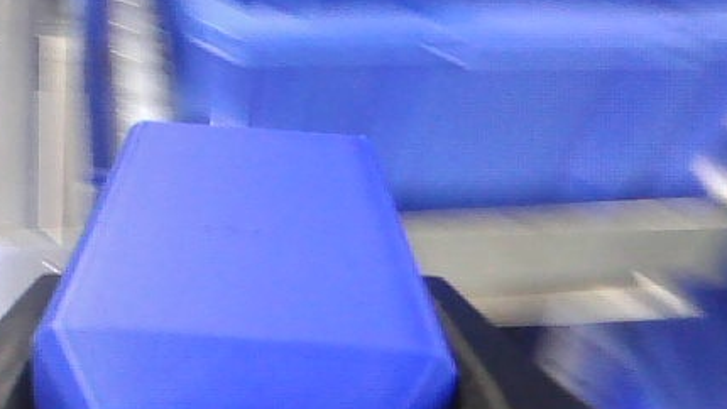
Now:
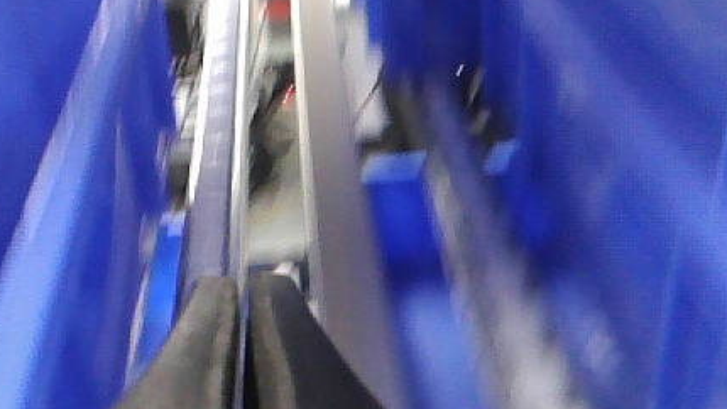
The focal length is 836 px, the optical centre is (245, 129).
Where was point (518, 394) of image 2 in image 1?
[114, 92]
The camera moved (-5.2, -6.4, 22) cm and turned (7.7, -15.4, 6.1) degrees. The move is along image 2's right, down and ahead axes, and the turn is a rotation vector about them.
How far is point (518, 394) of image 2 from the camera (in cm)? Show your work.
Match in image 1: (114, 92)
Lens distortion: small
With the camera's turn undone = (114, 92) rotated by (-7.7, 15.4, -6.1) degrees = (343, 207)
Parallax in y = 207 − 394 = -187 px
Pixels from centre = 207 − 129 = 78 px
Depth = (focal length × move down − pixels from centre × move ahead) ÷ parallax = (836 × (-6.4) − 78 × 22) ÷ (-187) = (-5350.4 − 1716) ÷ (-187) = -7066.4 ÷ (-187) = 37.8 cm
